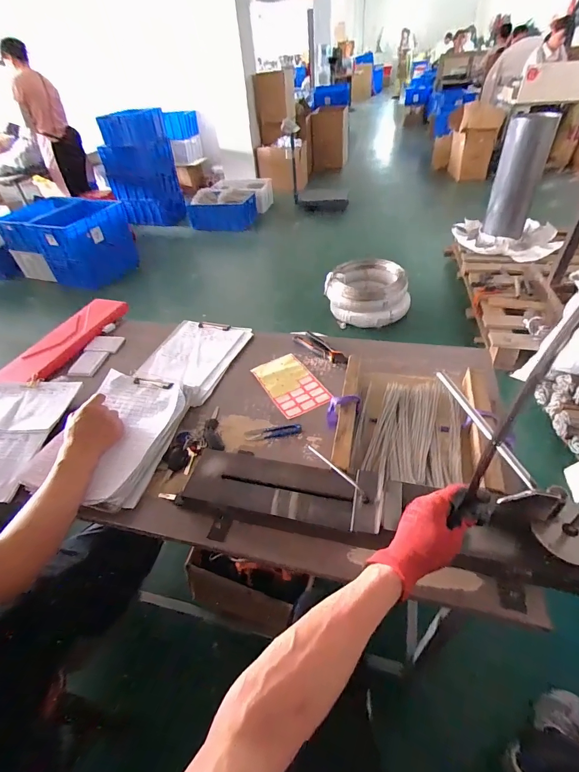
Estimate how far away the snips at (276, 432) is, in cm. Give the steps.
Endpoints: (245, 437), (302, 428)
True size ≈ 12.1 cm
Apparent size = √((302 - 245)² + (437 - 428)²) = 58 px
Focal length ≈ 370 px
Distance from the camera = focal length · true size / apparent size = 370 · 12.1 / 58 = 77.2 cm
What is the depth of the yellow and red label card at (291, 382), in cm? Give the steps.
Endpoints: (273, 359), (311, 411)
True size ≈ 15.3 cm
Apparent size = √((311 - 273)² + (411 - 359)²) = 64 px
Distance from the camera = focal length · true size / apparent size = 370 · 15.3 / 64 = 88.5 cm
